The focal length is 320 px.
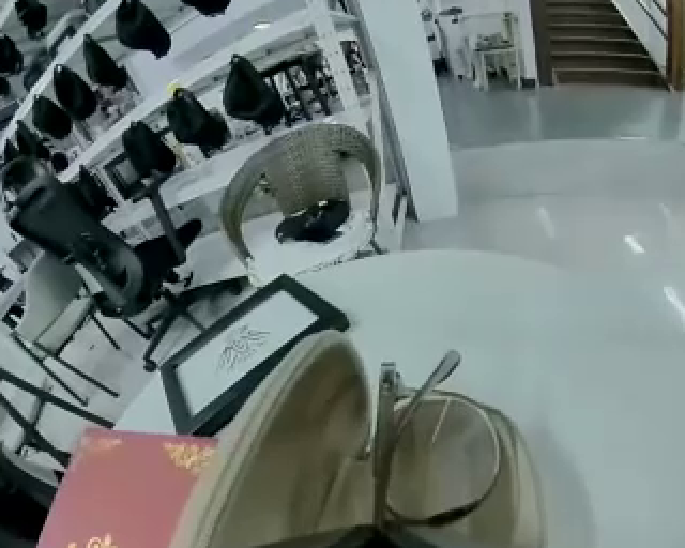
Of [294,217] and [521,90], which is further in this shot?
[521,90]

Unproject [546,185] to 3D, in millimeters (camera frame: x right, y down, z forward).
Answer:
(1089, -541, 1626)

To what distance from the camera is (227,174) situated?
1.343 m

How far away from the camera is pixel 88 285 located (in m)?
1.307

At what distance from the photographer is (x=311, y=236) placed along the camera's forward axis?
102.4 cm

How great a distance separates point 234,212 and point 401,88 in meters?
0.948

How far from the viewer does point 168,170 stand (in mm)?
1372

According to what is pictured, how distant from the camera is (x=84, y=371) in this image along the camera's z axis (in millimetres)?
1962

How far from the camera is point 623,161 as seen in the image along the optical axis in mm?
1410

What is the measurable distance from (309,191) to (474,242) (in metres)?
0.813

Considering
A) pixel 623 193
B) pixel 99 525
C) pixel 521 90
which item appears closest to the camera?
pixel 99 525

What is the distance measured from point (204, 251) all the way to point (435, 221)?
143.7 centimetres

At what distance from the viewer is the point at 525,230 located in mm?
1467

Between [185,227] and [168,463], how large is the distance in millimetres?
1667

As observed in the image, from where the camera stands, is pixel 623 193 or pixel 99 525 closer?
pixel 99 525

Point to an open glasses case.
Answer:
(285, 448)

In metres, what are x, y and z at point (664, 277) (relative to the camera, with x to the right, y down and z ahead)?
(1.288, -0.082, 0.984)

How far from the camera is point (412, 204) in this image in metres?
1.792
